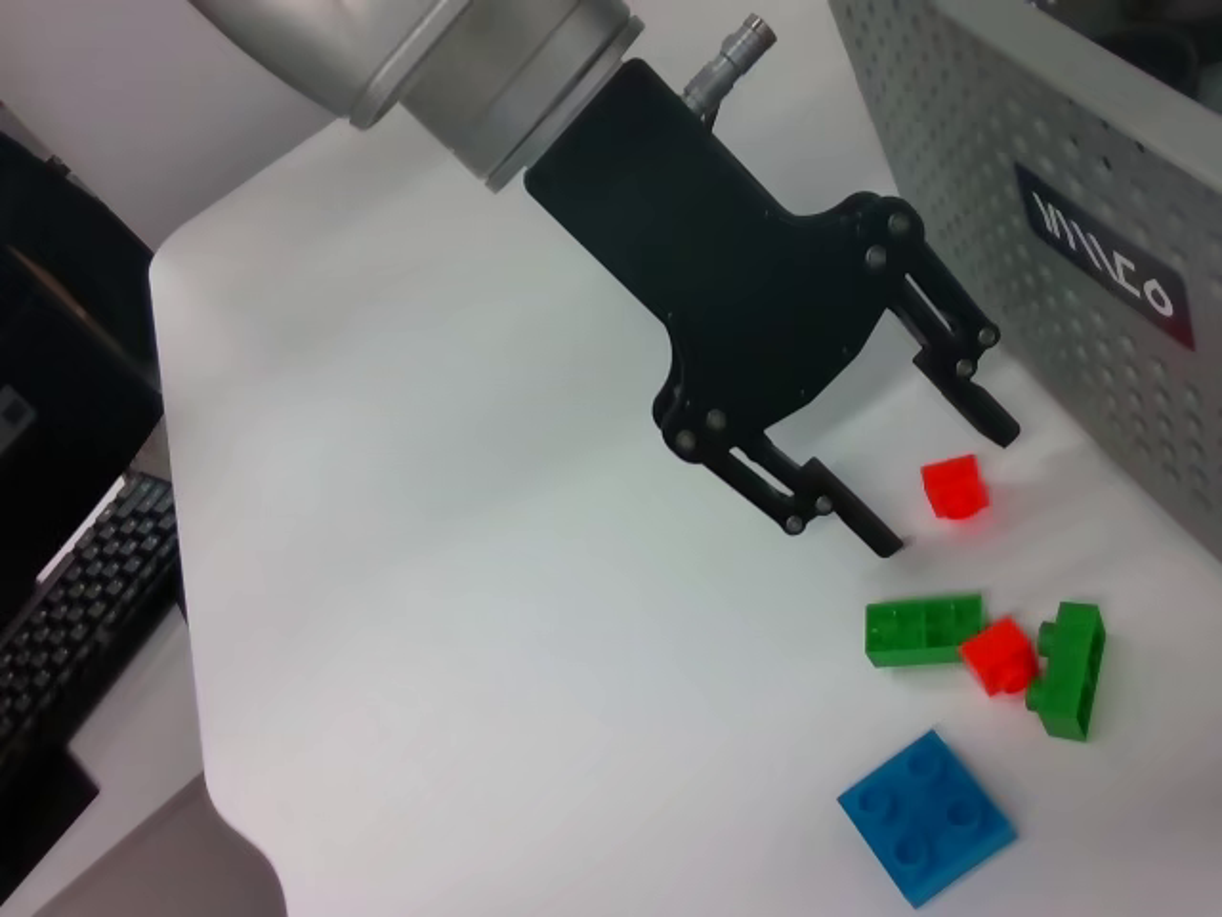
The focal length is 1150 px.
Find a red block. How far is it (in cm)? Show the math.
Location: (953, 486)
Endpoints: (948, 458), (963, 519)
Span in pixels = √((963 - 948)² + (519 - 458)²) = 63 px
Physical span ≈ 1.8 cm
Depth = focal length · physical span / span in pixels = 1150 · 1.8 / 63 = 32.9 cm
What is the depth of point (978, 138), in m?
0.270
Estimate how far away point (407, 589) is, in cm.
42.3
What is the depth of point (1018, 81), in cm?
22.7
